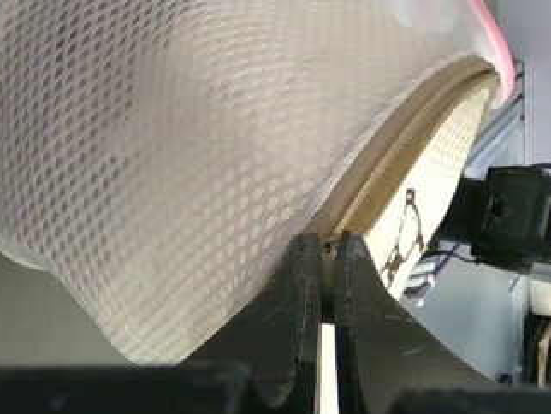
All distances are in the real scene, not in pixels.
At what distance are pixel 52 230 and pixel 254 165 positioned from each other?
0.230 feet

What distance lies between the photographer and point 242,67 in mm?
188

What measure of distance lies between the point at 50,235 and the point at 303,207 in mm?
84

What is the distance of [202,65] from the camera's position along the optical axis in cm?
19.1

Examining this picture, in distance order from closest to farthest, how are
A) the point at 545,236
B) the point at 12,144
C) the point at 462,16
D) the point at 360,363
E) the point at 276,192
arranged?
the point at 360,363 < the point at 276,192 < the point at 12,144 < the point at 462,16 < the point at 545,236

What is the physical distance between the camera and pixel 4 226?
217 millimetres

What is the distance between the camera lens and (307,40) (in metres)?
0.194

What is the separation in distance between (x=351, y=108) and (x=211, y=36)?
51mm

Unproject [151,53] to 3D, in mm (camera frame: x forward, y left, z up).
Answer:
(200, 37, 46)

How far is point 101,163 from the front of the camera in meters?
0.198

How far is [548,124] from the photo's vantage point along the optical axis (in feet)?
2.683

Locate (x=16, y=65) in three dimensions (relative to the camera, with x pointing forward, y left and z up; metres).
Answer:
(0.219, 0.083, 0.046)

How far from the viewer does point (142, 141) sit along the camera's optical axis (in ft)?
0.633

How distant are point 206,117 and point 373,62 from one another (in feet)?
0.163

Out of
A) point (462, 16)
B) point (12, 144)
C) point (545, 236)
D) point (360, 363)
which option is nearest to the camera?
point (360, 363)

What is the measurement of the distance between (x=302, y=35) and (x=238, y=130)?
0.039 meters

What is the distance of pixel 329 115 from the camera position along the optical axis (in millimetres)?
175

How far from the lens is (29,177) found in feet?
0.688

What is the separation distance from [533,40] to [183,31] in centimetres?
68.4

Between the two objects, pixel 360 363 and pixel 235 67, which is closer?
pixel 360 363

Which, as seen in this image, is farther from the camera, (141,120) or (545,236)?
(545,236)

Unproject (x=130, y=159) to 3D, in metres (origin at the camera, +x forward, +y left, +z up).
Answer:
(0.194, 0.041, 0.014)

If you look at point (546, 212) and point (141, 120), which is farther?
point (546, 212)
